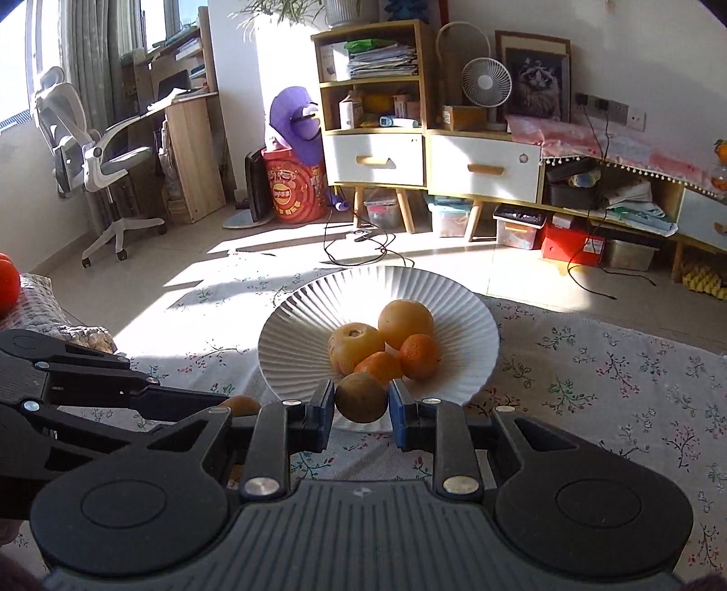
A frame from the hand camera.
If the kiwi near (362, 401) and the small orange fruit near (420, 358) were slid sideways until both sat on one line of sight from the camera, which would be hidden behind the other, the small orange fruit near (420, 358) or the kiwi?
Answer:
The small orange fruit
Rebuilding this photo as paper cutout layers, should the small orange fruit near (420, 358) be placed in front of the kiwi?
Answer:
No
